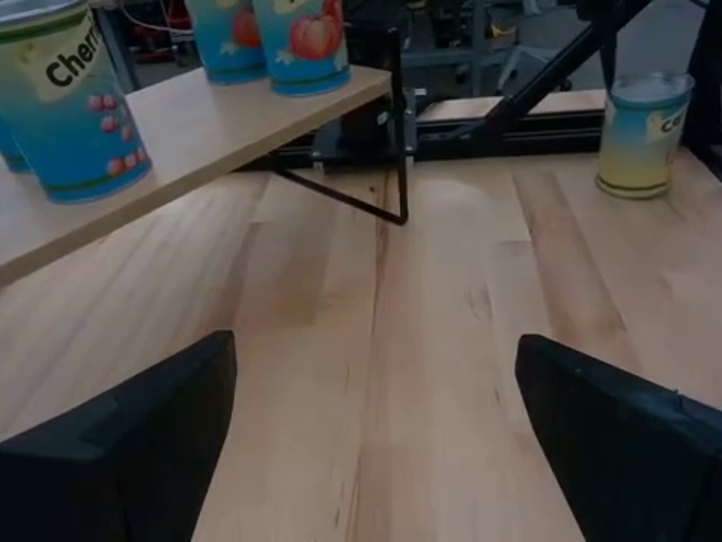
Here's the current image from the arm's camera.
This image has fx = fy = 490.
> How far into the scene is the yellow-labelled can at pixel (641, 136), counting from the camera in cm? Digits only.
44.8
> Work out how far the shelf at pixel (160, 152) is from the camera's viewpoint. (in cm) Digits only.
32.4
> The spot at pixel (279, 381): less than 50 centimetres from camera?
yes
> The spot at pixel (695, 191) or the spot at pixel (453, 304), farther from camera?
spot at pixel (695, 191)
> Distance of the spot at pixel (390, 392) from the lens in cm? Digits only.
33.3
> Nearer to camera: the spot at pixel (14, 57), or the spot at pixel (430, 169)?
spot at pixel (14, 57)
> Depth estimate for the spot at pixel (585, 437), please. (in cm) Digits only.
8.4
